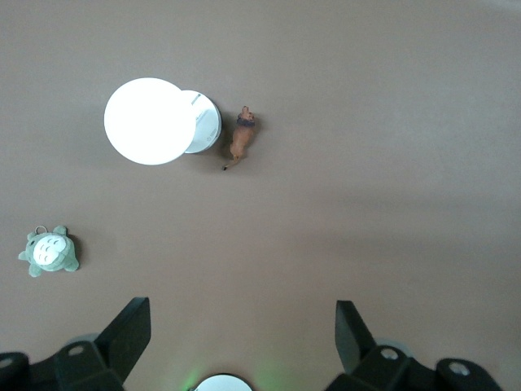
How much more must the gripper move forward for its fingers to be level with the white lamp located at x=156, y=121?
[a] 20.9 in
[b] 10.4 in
[b]
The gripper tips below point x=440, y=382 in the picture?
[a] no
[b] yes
[a]
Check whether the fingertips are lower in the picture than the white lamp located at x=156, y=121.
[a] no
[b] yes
[b]
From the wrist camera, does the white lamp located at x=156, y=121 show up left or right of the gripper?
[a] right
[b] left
[b]
